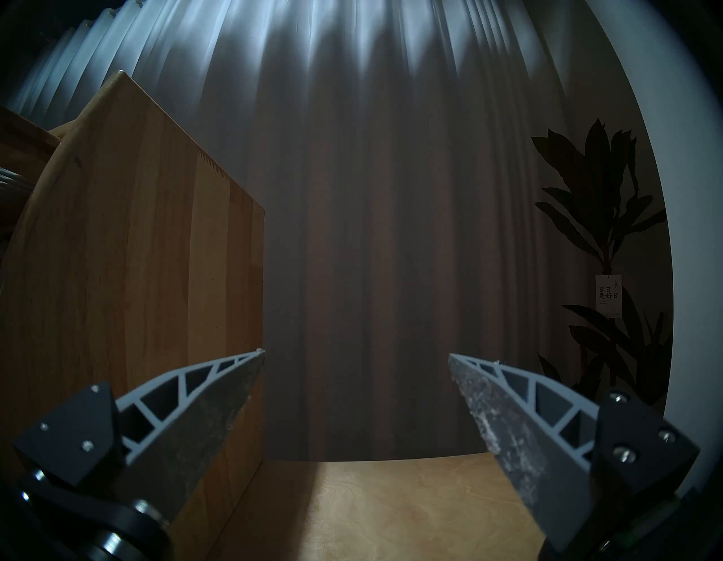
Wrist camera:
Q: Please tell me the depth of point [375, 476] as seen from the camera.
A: 36.8 centimetres or so.
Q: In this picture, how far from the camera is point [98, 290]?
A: It's 12.7 centimetres away.
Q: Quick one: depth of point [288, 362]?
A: Looks like 90.6 centimetres.
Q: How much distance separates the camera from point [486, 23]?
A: I'd estimate 104.6 centimetres.
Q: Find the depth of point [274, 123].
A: Depth: 100.4 centimetres.
